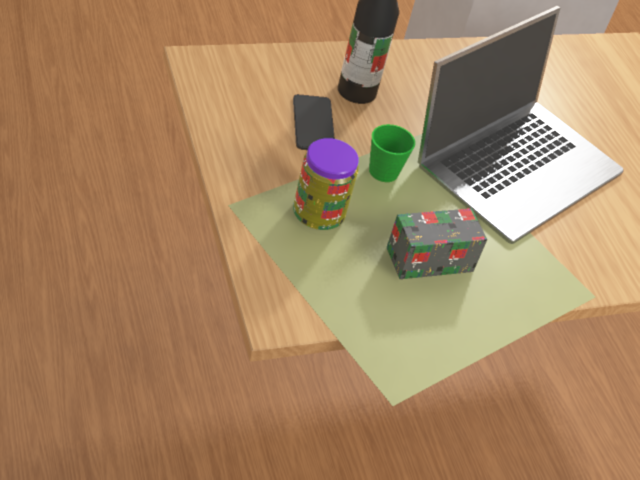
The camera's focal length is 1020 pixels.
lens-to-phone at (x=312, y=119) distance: 183 cm.
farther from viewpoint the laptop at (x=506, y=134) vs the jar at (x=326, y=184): The laptop.
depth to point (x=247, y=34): 306 cm.
